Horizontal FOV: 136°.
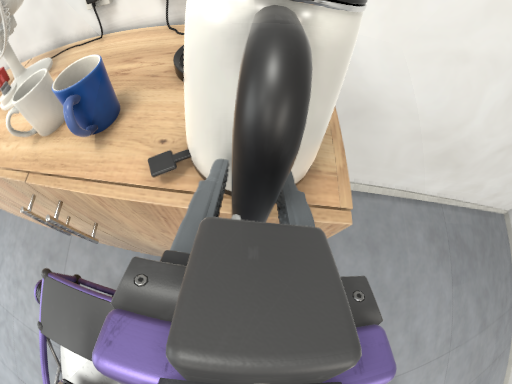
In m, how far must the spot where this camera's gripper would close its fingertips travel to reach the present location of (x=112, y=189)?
0.181

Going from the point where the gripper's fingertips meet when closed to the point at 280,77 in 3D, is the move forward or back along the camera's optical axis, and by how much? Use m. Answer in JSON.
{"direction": "back", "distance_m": 0.115}

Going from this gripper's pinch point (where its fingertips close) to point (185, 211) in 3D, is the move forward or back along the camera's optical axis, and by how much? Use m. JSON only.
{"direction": "forward", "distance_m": 0.068}

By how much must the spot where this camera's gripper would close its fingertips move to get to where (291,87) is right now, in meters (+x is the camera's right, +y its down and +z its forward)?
(0.013, -0.013, -0.114)

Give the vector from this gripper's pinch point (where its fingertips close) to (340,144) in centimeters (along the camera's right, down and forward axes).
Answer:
(12.4, -5.2, 11.9)

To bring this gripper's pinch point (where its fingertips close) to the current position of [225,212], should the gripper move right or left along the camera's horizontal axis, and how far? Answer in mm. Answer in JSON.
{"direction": "left", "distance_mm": 30}

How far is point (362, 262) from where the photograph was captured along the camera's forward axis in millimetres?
1022

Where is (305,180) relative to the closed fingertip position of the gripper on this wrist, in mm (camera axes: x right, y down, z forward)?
(63, 2, 87)

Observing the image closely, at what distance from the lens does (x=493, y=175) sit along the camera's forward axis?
825 mm

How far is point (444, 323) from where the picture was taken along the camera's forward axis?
2.853 ft

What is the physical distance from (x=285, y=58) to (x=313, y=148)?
0.469 feet

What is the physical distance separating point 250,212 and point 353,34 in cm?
12.1

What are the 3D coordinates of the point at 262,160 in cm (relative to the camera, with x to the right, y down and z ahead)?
(0.2, -1.0, 6.6)

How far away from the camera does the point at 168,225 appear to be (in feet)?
1.003

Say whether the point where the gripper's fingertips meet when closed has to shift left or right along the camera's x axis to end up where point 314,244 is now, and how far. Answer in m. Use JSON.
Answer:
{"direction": "right", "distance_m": 0.016}

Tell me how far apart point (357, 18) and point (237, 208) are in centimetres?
13.0

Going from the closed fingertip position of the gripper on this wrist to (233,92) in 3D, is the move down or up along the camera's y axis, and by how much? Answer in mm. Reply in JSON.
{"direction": "up", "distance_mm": 45}

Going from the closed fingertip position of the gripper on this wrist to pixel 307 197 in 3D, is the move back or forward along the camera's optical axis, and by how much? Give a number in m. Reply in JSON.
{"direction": "forward", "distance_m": 0.077}

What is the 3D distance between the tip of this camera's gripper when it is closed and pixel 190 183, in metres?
0.099

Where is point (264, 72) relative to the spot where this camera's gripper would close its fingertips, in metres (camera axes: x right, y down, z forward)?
(0.006, -0.017, -0.115)
